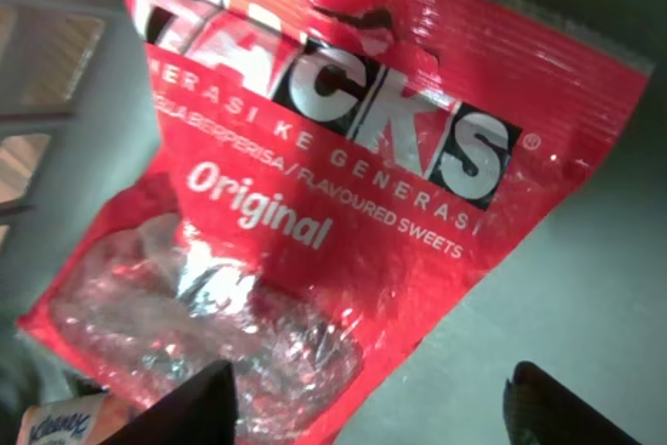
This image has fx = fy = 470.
forward reach from the gripper tips to the red bag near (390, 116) (cm): 2.8
left/right shift for the red bag (cm; positive means right): 0.6
